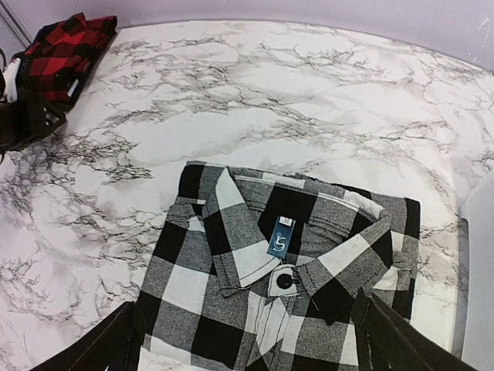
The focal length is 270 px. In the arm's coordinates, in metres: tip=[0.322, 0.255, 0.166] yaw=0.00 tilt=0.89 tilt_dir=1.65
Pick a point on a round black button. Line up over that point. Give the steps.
Round black button: pixel (283, 280)
Where the gripper would land: (256, 308)
Offset right in the picture ≈ 0.022 m
Offset up in the picture ≈ 0.022 m
Picture right, in the arm's axes = (cos(yaw), sin(yaw)) = (cos(0.00), sin(0.00)) = (1.000, 0.000)
Picture up, in the arm's axes = (-sin(yaw), cos(yaw)) = (0.000, 1.000)
Move = offset right × picture right + offset up × picture up = 0.022 × (1.000, 0.000) + 0.022 × (0.000, 1.000) = (0.022, 0.022) m
New position = tip + move = (0.322, 0.255) + (0.022, 0.022) = (0.344, 0.277) m
Length of the move = √(0.022² + 0.022²) = 0.031 m
Already lined up (within 0.02 m)? 0.031 ≥ 0.02, so no
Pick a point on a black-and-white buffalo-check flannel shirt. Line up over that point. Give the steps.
Black-and-white buffalo-check flannel shirt: pixel (217, 303)
Where the gripper would land: (256, 308)
Offset right in the picture ≈ -0.031 m
Offset up in the picture ≈ 0.004 m
Picture right, in the arm's axes = (cos(yaw), sin(yaw)) = (cos(0.00), sin(0.00)) = (1.000, 0.000)
Picture up, in the arm's axes = (-sin(yaw), cos(yaw)) = (0.000, 1.000)
Move = offset right × picture right + offset up × picture up = -0.031 × (1.000, 0.000) + 0.004 × (0.000, 1.000) = (-0.031, 0.004) m
New position = tip + move = (0.322, 0.255) + (-0.031, 0.004) = (0.291, 0.259) m
Length of the move = √((-0.031)² + 0.004²) = 0.031 m
Already lined up (within 0.02 m)? 0.031 ≥ 0.02, so no
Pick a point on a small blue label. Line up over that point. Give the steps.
Small blue label: pixel (283, 228)
Where the gripper would land: (256, 308)
Offset right in the picture ≈ 0.024 m
Offset up in the picture ≈ 0.064 m
Picture right, in the arm's axes = (cos(yaw), sin(yaw)) = (cos(0.00), sin(0.00)) = (1.000, 0.000)
Picture up, in the arm's axes = (-sin(yaw), cos(yaw)) = (0.000, 1.000)
Move = offset right × picture right + offset up × picture up = 0.024 × (1.000, 0.000) + 0.064 × (0.000, 1.000) = (0.024, 0.064) m
New position = tip + move = (0.322, 0.255) + (0.024, 0.064) = (0.346, 0.319) m
Length of the move = √(0.024² + 0.064²) = 0.068 m
Already lined up (within 0.02 m)? 0.068 ≥ 0.02, so no
